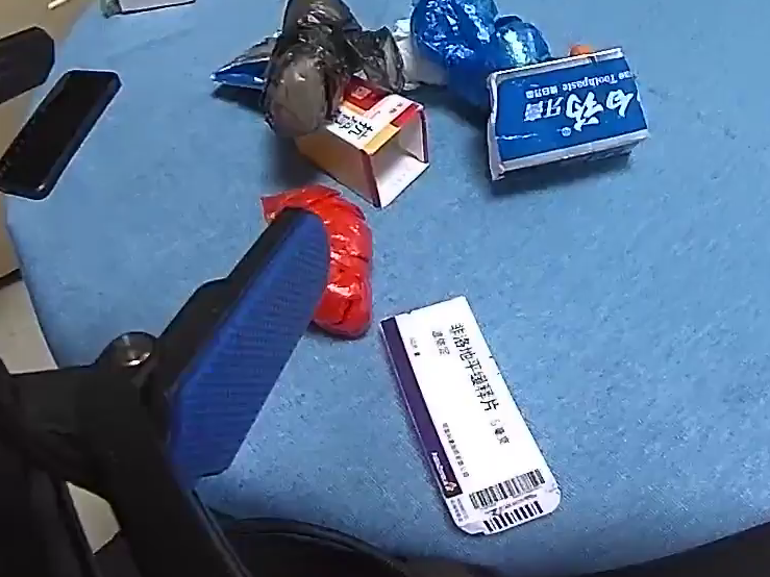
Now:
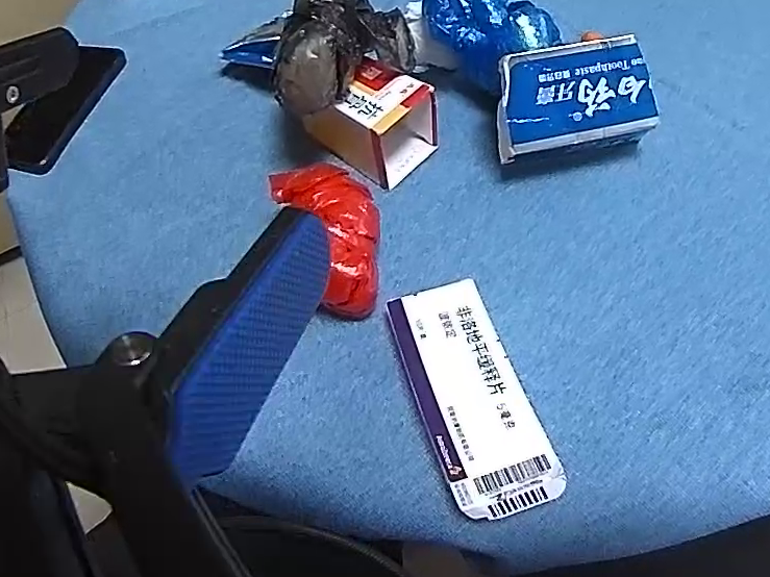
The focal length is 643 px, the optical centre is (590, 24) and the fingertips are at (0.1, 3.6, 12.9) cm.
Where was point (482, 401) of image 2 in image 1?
[476, 417]
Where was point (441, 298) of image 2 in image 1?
[434, 316]
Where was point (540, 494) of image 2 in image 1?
[535, 508]
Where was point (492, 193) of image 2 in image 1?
[484, 208]
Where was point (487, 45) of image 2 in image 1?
[475, 61]
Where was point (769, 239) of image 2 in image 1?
[764, 244]
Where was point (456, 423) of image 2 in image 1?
[451, 439]
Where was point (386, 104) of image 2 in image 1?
[375, 124]
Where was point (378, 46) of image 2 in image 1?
[367, 66]
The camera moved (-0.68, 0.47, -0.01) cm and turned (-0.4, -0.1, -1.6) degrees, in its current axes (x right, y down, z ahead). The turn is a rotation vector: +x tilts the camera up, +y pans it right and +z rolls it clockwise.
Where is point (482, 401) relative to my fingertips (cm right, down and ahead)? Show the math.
In image 1: (476, 417)
Lens distortion: too large to triangulate
Estimated depth ≈ 23.0 cm
Right of the camera ≈ -4.5 cm
Down from the camera ≈ 15.6 cm
Offset = (right, down, depth) - fingertips = (-4.5, 15.6, 23.0) - (0.1, 3.6, 12.9) = (-4.6, 12.0, 10.1) cm
Is that point where the fingertips would close? no
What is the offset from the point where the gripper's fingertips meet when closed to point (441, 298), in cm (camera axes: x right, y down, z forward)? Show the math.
In image 1: (434, 316)
Lens distortion: too large to triangulate
Estimated depth ≈ 27.0 cm
Right of the camera ≈ -6.8 cm
Down from the camera ≈ 12.5 cm
Offset = (right, down, depth) - fingertips = (-6.8, 12.5, 27.0) - (0.1, 3.6, 12.9) = (-6.9, 8.9, 14.1) cm
Is that point where the fingertips would close? no
